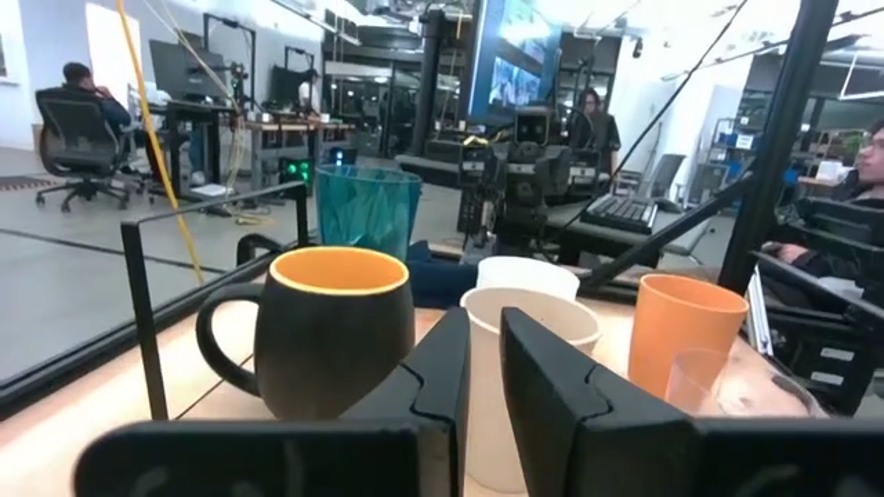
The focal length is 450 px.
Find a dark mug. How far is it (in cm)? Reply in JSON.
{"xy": [333, 297], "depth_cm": 24.6}
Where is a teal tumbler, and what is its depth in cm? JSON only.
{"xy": [366, 195], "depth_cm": 35.1}
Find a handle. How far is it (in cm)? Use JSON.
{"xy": [231, 372], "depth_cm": 28.9}
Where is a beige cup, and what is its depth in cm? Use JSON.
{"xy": [572, 322], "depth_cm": 28.3}
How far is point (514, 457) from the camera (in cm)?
25.3
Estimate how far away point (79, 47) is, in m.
4.333
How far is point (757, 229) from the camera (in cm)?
68.5
